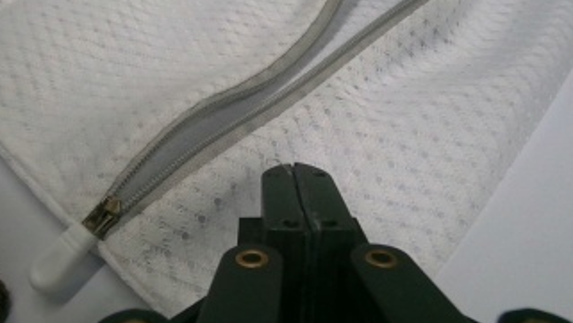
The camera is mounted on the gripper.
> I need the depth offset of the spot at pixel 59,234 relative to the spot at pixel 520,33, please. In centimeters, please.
-5.9 centimeters
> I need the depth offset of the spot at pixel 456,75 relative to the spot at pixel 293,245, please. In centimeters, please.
7.5 centimeters
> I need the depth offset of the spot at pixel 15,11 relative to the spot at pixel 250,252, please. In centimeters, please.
7.9 centimeters
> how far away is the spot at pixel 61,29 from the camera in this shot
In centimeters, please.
14.9 centimeters
